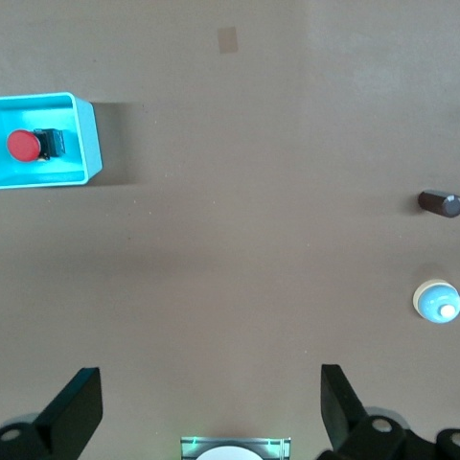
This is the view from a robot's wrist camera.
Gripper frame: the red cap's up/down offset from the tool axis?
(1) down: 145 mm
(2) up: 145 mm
2
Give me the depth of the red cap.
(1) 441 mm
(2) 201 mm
1
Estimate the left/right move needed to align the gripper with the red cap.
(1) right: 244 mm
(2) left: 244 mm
2
